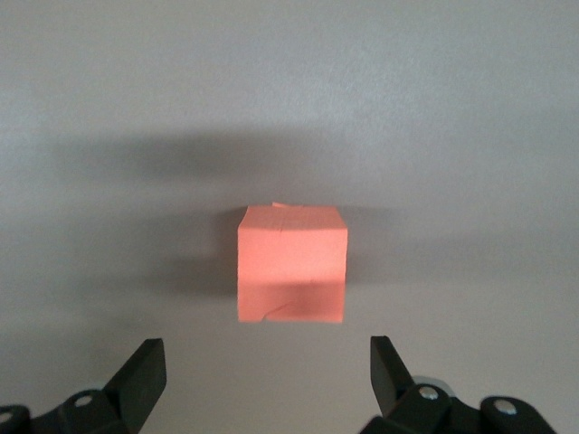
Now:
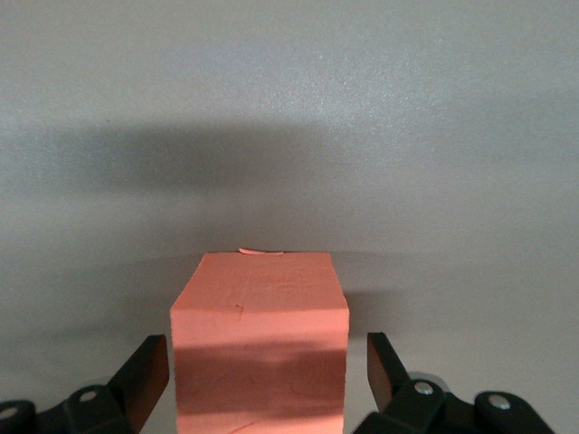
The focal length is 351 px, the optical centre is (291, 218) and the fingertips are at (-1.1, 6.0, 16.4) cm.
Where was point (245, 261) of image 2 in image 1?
[278, 209]
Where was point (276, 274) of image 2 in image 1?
[300, 215]
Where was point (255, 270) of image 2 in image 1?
[286, 214]
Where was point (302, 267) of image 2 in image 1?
[317, 212]
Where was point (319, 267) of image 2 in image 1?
[329, 212]
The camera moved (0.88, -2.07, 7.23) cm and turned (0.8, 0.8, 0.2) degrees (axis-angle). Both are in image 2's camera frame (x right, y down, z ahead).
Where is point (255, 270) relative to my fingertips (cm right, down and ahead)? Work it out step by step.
In image 1: (286, 214)
Lens distortion: small
Without the rotation = (286, 214) rotated by (-0.8, -0.8, -0.2) degrees = (281, 219)
Disparity in y = 219 - 270 = -51 px
Pixels from centre = 219 - 218 = 1 px
Depth = (focal length × move down - pixels from centre × move ahead) / disparity = (351 × (-2.07) - 1 × 7.23) / (-51) = (-726.57 - 7.23) / (-51) = -733.8 / (-51) = 14.4 cm
Right of the camera = (x - centre x) × depth / focal length = (255 - 291) × 14.4 / 351 = -1.5 cm
Down from the camera = (y - centre y) × depth / focal length = (270 - 218) × 14.4 / 351 = 2.1 cm
From the fingertips = (right, down, depth) - fingertips = (-1.5, 2.1, 14.4) - (-1.1, 6.0, 16.4) = (-0.4, -3.9, -2.0) cm
Is that point where the fingertips would close? no
